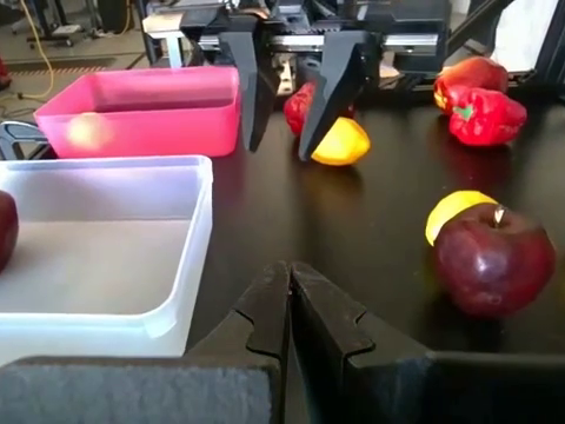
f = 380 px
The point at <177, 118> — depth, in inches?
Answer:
The depth is 17.6 in.
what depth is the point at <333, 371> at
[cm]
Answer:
The depth is 6.5 cm.
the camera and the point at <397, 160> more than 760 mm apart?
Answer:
no
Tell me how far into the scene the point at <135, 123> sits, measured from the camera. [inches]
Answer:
The camera is 17.6 in from the point at <135, 123>.
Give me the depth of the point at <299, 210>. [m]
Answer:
The point at <299, 210> sits about 0.385 m away.
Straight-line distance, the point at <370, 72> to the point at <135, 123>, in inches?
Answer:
Roughly 11.9 in in a straight line.
